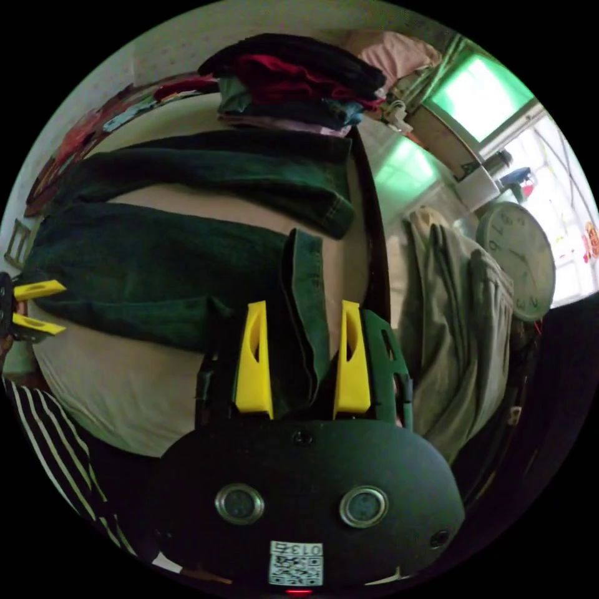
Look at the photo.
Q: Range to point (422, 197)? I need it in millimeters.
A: It's about 344 mm away.
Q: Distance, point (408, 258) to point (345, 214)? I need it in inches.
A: approx 5.5 in
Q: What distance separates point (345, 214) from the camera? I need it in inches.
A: The depth is 11.6 in.
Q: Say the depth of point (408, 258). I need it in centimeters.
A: About 27.5 cm.
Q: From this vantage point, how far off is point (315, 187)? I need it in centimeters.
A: Maybe 27.7 cm.
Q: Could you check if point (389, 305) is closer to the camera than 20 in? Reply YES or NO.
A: YES
